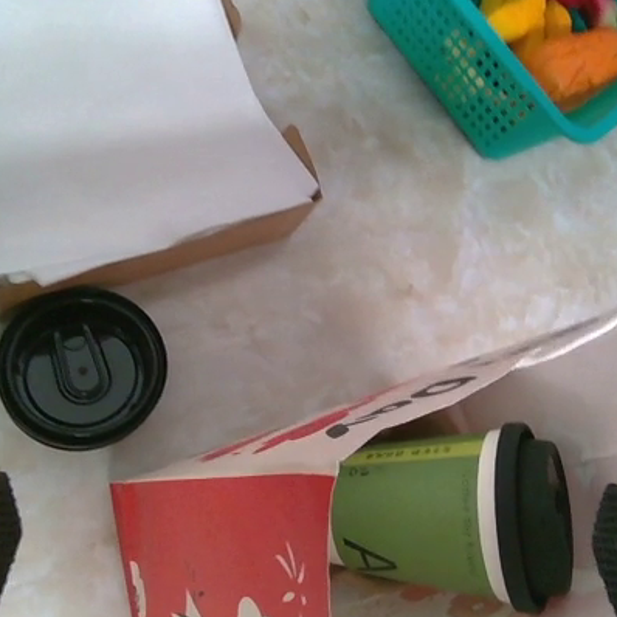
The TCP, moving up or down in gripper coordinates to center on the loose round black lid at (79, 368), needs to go 118 mm down.
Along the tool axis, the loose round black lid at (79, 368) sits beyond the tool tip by 215 mm.
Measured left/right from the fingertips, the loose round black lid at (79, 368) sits 126 mm to the left.
